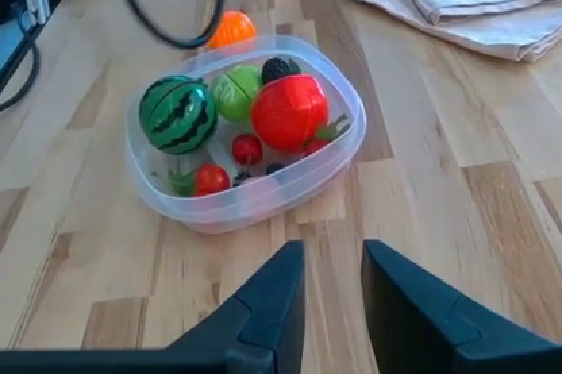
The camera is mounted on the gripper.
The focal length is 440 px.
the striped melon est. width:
52 millimeters.
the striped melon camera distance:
307 millimeters.
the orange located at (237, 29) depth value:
437 millimeters.
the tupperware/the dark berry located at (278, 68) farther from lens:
The dark berry.
